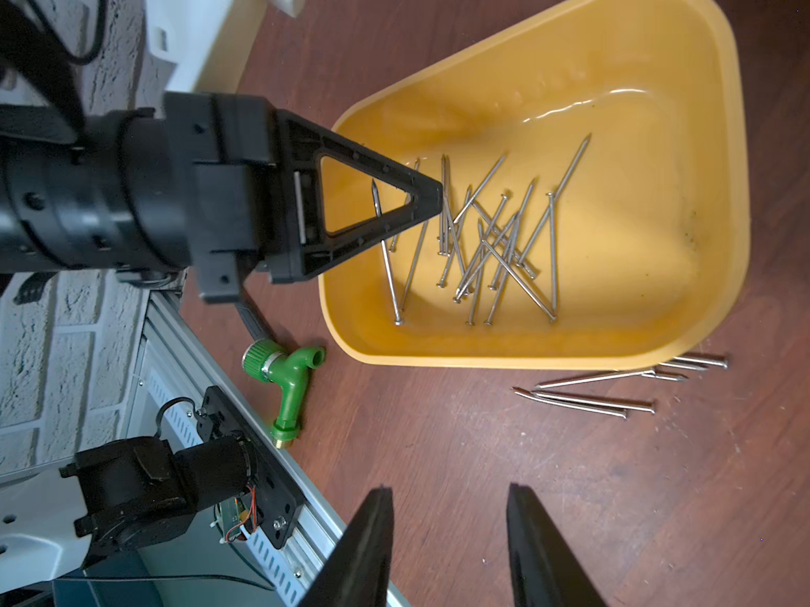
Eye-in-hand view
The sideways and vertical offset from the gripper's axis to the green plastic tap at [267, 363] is 19cm left and 12cm down.
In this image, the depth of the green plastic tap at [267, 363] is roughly 36cm.
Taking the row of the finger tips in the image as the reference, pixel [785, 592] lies below it.
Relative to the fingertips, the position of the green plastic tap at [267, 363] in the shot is higher.
